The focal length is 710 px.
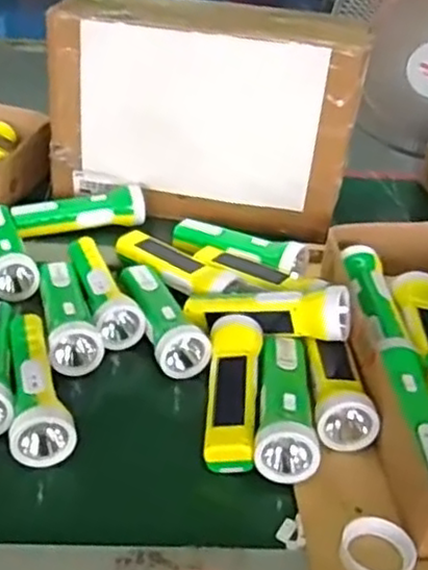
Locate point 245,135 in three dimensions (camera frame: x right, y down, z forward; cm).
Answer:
(4.0, -19.2, 91.9)

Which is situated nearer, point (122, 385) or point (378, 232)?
point (122, 385)

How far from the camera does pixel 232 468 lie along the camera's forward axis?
0.60m

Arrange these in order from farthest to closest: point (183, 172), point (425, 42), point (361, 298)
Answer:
point (425, 42)
point (183, 172)
point (361, 298)

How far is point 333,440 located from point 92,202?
1.550 feet

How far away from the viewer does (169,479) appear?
63.9 centimetres

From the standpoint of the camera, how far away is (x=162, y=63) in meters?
0.87

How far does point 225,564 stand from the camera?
523mm

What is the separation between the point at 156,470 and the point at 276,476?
127 millimetres

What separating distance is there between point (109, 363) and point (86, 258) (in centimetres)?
12.2

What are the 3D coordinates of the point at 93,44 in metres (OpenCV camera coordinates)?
(-0.147, -0.292, 0.861)

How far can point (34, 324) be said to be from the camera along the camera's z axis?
69.0 cm

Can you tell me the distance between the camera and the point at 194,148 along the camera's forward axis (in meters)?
0.94

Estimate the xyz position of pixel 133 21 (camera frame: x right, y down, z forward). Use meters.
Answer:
(-0.099, -0.325, 0.878)

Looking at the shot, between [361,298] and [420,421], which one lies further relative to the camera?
[361,298]

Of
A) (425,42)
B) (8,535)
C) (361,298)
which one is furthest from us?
(425,42)

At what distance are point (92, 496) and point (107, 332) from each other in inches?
6.87

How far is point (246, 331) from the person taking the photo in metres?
0.70

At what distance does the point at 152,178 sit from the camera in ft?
3.21

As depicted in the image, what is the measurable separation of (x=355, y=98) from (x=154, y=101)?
0.25 m

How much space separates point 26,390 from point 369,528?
30.1cm

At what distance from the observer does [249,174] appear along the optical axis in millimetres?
949

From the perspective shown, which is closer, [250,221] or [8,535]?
[8,535]
